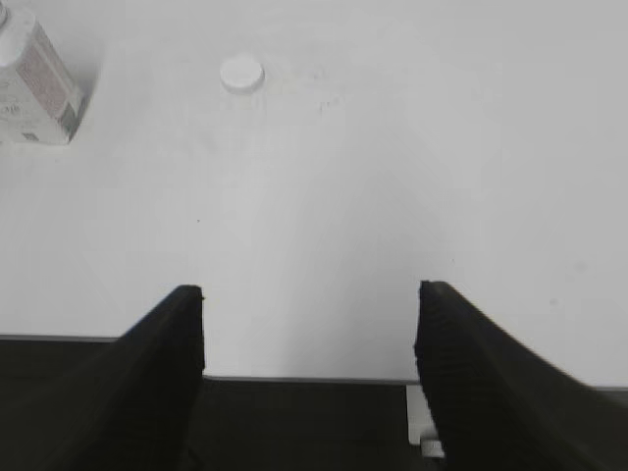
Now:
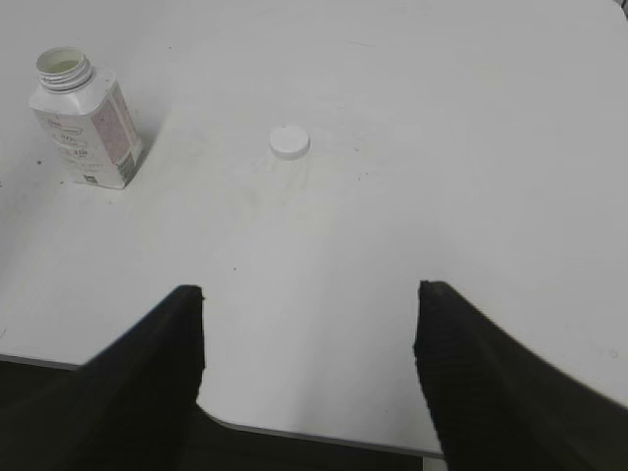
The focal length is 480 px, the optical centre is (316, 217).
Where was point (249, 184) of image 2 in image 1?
[205, 127]
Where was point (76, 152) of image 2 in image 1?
[7, 109]
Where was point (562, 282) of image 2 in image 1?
[533, 198]
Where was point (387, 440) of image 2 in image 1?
[370, 372]
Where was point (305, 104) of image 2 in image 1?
[256, 30]
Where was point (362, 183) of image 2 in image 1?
[325, 115]
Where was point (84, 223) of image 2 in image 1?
[31, 185]
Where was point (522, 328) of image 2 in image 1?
[495, 249]
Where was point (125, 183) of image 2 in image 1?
[68, 138]
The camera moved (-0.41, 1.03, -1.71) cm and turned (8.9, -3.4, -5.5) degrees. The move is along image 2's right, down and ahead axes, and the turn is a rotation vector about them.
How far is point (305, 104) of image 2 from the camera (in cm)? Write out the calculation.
Same point in image 1: (256, 30)
Lens distortion: small
With the camera's turn undone = (256, 30) rotated by (-8.9, 3.4, 5.5) degrees = (301, 109)
Shift in y = 109 - 104 = 5 px, too small to triangulate
Depth by eye ≈ 51.8 cm
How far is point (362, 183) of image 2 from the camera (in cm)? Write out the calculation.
Same point in image 1: (325, 115)
Lens distortion: small
With the camera's turn undone = (325, 115) rotated by (-8.9, 3.4, 5.5) degrees = (359, 193)
Shift in y = 193 - 183 = 10 px
Pixels from centre = 193 - 217 = -24 px
Depth = (focal length × move down - pixels from centre × move ahead) / shift = (480 × 1.03 - (-24) × (-1.71)) / 10 = (494.4 - 41.04) / 10 = 453.36 / 10 = 45.3 cm
